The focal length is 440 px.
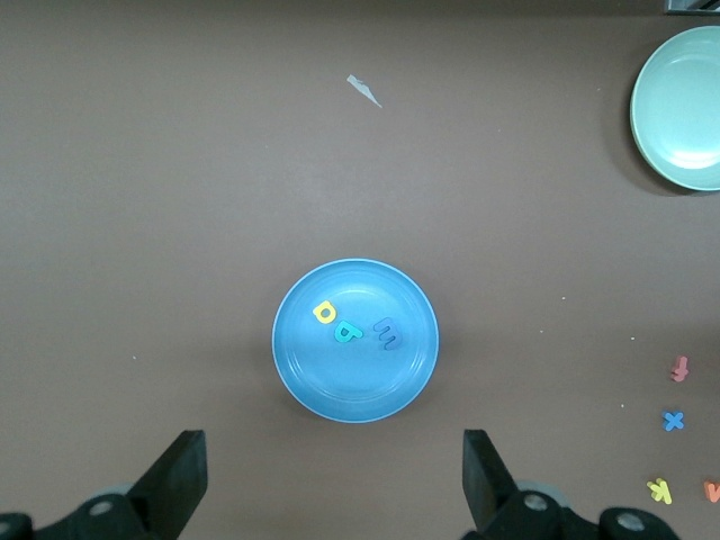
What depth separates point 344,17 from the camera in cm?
52.0

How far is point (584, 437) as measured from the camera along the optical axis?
564 millimetres

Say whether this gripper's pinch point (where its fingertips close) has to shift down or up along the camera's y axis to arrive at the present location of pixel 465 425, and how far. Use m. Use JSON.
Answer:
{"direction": "down", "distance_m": 0.130}

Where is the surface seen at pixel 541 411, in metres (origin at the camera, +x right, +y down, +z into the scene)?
(0.230, 0.176, 0.559)

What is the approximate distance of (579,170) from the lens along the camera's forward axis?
1.785 feet

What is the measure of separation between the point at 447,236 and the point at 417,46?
0.766 feet

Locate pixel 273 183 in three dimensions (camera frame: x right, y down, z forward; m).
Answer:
(-0.108, -0.110, 0.527)

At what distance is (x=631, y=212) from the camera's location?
1.805 feet

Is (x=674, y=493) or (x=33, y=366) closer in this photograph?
(x=33, y=366)

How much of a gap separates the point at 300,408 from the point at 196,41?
18.19 inches

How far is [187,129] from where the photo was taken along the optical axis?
20.41 inches

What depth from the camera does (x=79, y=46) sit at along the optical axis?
0.507m

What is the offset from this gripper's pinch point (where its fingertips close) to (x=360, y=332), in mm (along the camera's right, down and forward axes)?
(7, 8, 366)

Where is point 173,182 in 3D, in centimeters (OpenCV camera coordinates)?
(-22.8, -11.1, 52.1)

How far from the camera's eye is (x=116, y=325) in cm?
52.7

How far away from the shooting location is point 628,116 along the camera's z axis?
0.543 meters

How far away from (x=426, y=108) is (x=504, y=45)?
0.405ft

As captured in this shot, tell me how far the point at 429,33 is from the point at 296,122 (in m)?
0.194

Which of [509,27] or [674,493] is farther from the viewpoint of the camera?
[674,493]

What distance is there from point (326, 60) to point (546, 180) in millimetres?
307

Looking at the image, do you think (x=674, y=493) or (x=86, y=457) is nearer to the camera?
(x=86, y=457)

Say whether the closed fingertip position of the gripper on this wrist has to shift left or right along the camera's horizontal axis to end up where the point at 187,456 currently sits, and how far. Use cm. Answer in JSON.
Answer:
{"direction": "left", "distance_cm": 4.4}

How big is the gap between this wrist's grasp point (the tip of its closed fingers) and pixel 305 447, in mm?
417

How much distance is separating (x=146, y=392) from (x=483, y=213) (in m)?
0.470

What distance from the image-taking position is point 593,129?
0.542m
